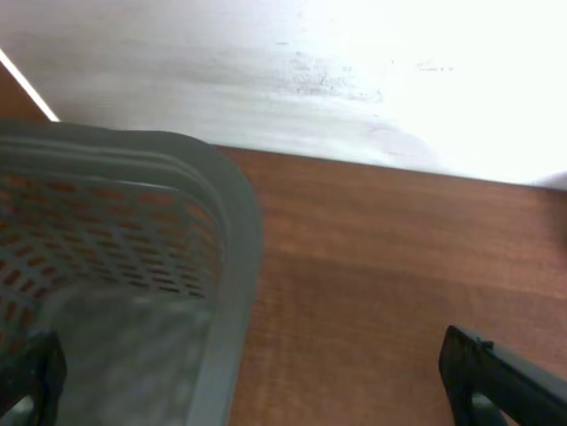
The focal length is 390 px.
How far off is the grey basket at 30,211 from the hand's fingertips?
29.0 centimetres
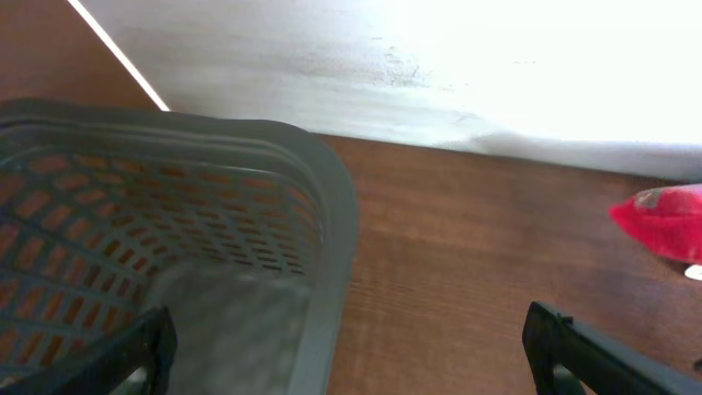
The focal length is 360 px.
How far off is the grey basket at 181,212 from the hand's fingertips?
28.5 centimetres
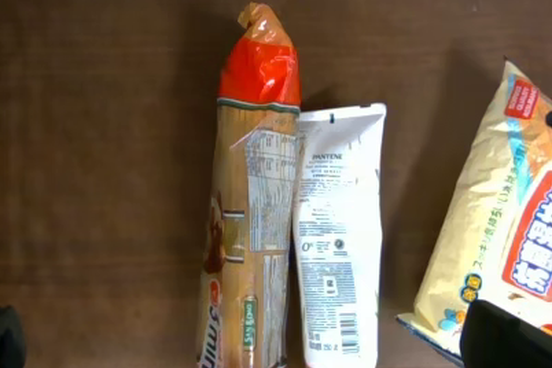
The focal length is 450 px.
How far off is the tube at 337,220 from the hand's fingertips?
23.2 centimetres
